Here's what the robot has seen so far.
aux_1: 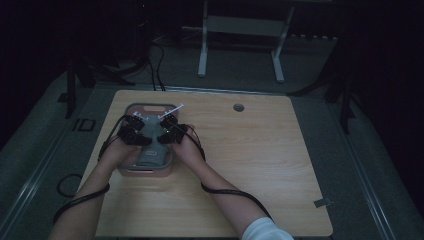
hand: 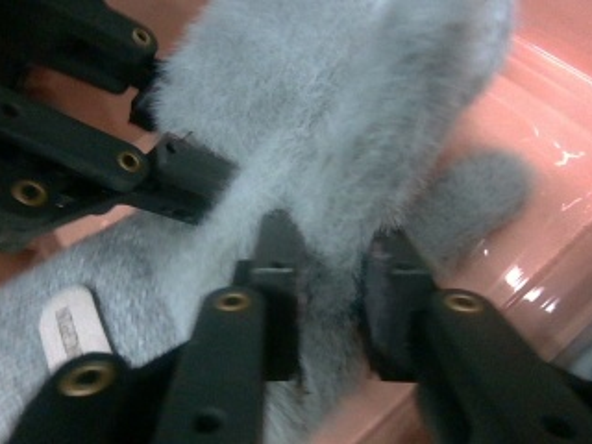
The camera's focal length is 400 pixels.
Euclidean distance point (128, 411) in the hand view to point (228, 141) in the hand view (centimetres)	6.8
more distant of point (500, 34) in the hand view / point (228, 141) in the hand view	point (500, 34) in the hand view
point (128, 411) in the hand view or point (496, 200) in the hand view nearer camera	point (128, 411) in the hand view
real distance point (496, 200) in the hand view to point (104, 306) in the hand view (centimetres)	13.4
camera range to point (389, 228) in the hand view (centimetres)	9.2
